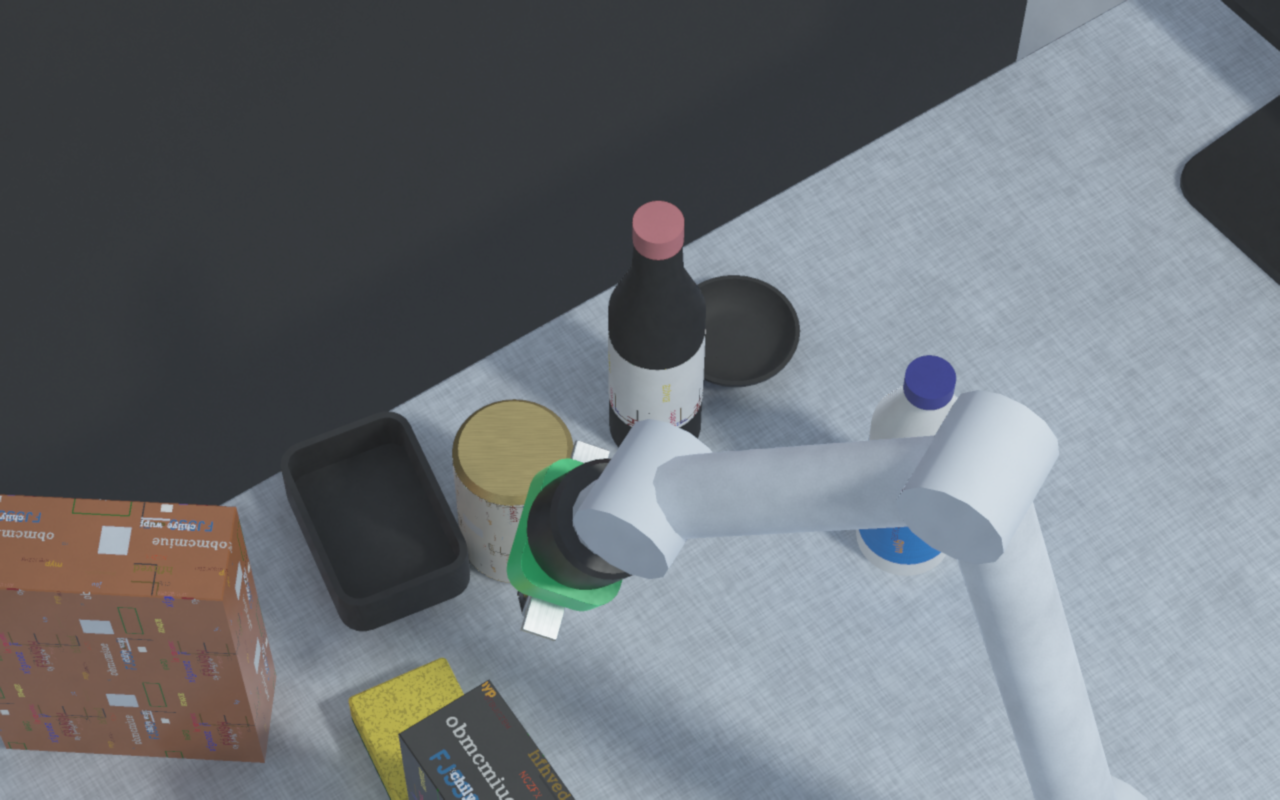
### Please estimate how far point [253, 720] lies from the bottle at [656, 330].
The bottle at [656, 330] lies at a distance from point [253, 720] of about 1.1 ft.

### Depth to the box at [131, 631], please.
The photo places the box at [131, 631] at a depth of 5.3 ft.

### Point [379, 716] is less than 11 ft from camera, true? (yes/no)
yes

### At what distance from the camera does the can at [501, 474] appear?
The can at [501, 474] is at a depth of 5.7 ft.

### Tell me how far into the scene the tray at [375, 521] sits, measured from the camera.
The tray at [375, 521] has a depth from the camera of 6.1 ft.

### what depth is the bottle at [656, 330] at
The estimated depth of the bottle at [656, 330] from the camera is 5.7 ft.

